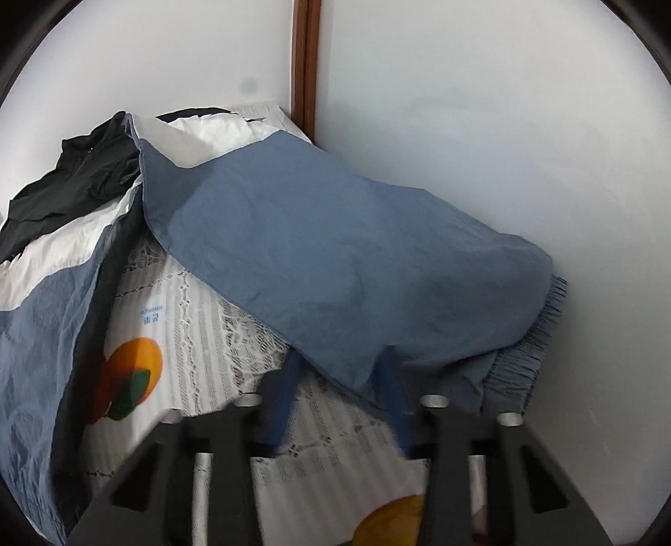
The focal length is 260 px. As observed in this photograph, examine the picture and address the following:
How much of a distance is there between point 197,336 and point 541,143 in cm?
28.3

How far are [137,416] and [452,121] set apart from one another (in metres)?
0.351

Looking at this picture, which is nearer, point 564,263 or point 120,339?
point 120,339

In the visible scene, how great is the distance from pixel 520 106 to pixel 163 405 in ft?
1.068

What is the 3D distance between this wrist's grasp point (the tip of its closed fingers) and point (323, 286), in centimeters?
4.6

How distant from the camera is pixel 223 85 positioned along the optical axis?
422 mm

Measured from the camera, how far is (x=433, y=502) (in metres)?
0.041

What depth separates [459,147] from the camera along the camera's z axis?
0.219 m

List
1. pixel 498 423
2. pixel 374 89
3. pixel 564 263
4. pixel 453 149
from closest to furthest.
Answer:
pixel 498 423 < pixel 564 263 < pixel 453 149 < pixel 374 89

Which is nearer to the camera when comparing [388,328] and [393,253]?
[388,328]

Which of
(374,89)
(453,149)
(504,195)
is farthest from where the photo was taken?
(374,89)

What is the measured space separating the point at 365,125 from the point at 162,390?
0.420 metres

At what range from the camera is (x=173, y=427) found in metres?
0.061

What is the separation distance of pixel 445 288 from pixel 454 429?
0.100 metres

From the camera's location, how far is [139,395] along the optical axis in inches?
4.25

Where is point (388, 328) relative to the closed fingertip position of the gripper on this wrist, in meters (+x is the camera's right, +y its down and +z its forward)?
(0.025, -0.014, 0.010)

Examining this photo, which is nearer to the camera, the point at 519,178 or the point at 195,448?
the point at 195,448

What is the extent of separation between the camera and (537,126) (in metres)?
0.131

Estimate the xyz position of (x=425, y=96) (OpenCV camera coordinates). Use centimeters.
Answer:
(9.7, -21.7, 22.9)

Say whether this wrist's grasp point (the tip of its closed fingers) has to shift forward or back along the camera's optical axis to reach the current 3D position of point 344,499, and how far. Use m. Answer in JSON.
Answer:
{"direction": "back", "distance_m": 0.034}

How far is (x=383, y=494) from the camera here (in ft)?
0.319

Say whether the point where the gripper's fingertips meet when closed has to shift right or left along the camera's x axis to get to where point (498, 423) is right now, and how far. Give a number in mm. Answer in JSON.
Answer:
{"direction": "right", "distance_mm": 49}

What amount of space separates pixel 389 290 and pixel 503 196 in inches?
5.90

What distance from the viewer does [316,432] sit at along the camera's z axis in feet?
0.380

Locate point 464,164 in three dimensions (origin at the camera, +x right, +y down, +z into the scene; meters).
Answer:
(0.126, -0.124, 0.221)

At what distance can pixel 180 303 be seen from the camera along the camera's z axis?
15.0 centimetres

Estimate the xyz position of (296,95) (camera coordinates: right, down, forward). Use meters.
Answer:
(-0.101, -0.442, 0.478)
